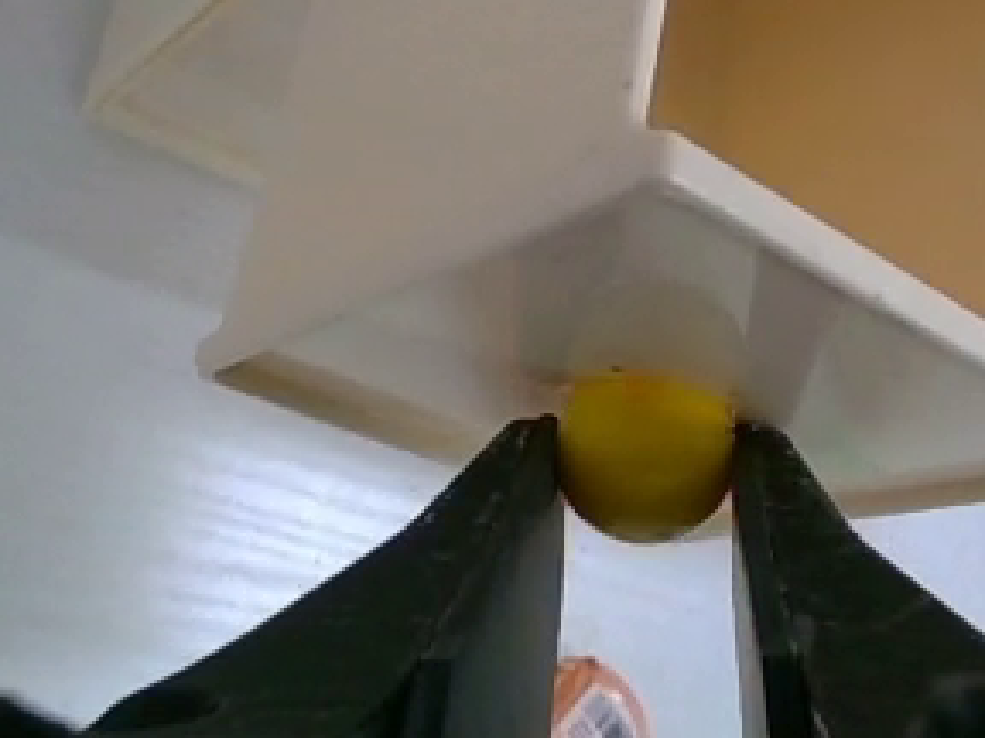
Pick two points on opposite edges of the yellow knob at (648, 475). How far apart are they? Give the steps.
True size: about 1.8 cm
Edge pixels: (648, 377), (648, 541)
Size in the image = 541 - 377 = 164 px
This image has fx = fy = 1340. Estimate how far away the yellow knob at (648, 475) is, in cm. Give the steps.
Depth = focal length * true size / size in the image = 1340 * 1.8 / 164 = 14.7 cm
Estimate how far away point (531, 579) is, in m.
0.12
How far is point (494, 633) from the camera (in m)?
0.10
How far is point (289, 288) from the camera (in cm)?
14.6
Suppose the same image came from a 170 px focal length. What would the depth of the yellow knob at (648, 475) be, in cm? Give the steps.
Depth = focal length * true size / size in the image = 170 * 1.8 / 164 = 1.9 cm
